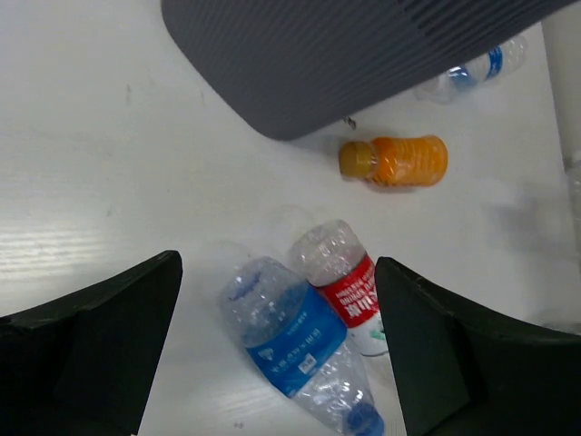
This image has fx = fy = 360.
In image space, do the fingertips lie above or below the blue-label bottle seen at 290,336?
above
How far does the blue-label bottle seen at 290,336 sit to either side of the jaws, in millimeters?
right by 6
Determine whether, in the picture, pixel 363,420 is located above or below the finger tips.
below
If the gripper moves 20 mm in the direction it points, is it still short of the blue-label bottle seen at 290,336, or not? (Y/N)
Y
